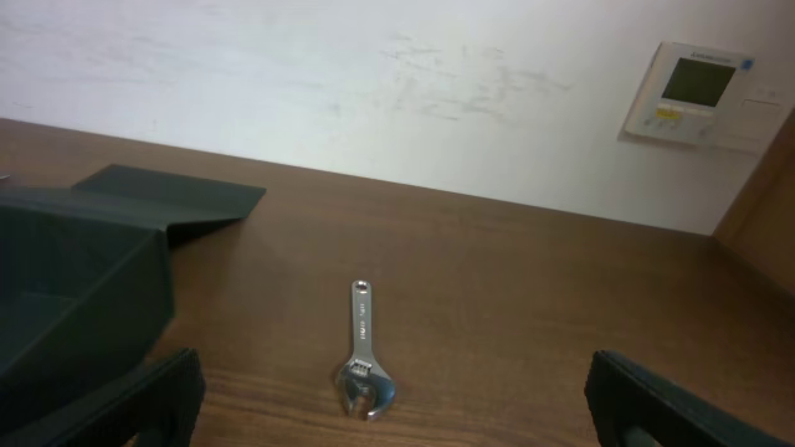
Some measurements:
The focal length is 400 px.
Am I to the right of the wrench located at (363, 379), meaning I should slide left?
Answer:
Yes.
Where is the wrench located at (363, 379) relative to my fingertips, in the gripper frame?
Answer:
Left by 23 millimetres / down by 151 millimetres / forward by 143 millimetres.
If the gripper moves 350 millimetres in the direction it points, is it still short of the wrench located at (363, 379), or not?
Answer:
No.
